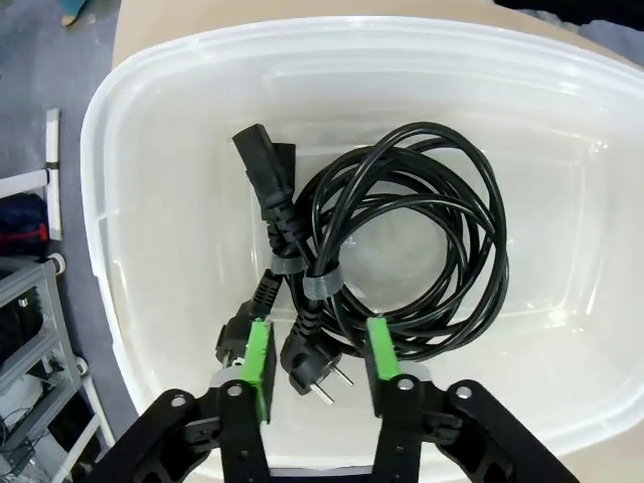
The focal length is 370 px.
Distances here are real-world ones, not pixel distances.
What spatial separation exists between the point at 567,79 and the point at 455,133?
0.063 meters

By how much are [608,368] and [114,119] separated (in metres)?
0.337

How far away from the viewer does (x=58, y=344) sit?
117.9 cm

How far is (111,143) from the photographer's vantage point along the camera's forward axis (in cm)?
12.8

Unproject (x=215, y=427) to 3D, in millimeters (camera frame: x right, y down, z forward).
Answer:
(-31, 53, 96)

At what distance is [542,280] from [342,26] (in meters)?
0.237

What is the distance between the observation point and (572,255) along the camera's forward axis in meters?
0.238

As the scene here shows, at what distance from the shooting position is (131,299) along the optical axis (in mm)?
153

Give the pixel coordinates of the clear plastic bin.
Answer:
[152,131]

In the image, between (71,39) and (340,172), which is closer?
(340,172)

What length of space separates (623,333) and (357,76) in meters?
0.255

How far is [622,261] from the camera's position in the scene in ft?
0.669

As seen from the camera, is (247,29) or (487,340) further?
(487,340)

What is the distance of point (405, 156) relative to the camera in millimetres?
183

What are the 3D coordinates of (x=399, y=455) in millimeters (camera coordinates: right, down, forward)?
(19, 50, 77)

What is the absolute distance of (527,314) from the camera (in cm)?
25.2

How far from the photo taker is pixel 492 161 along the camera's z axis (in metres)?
0.219

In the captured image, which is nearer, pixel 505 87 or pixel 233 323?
pixel 505 87
